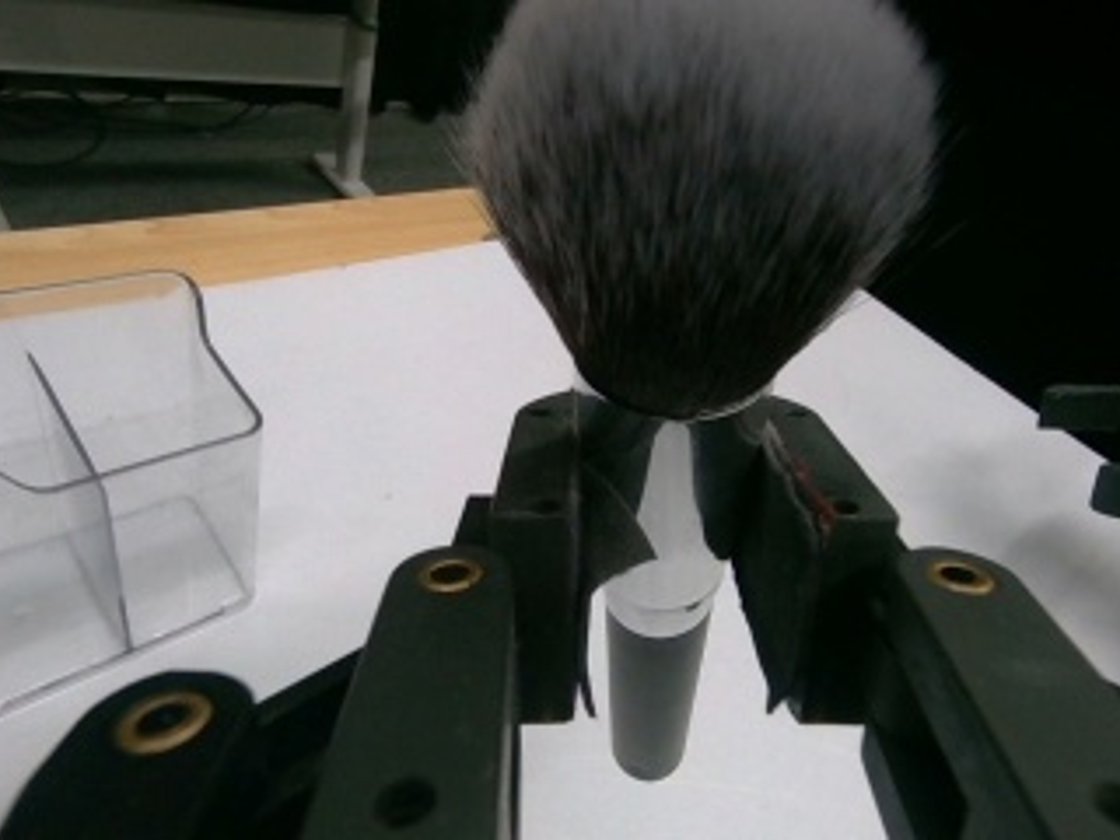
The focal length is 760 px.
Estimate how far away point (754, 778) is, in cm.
27.5
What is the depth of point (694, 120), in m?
0.06
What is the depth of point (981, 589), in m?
0.07
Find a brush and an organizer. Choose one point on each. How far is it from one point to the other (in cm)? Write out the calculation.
Brush: pixel (701, 141), depth ≈ 6.4 cm
Organizer: pixel (50, 418), depth ≈ 21.5 cm
Gap across the image ≈ 16.4 cm
Depth gap = 21.5 - 6.4 = 15.1 cm
Straight-line distance = √(gap across the image² + depth gap²) = √(16.4² + 15.1²) = 22.3 cm
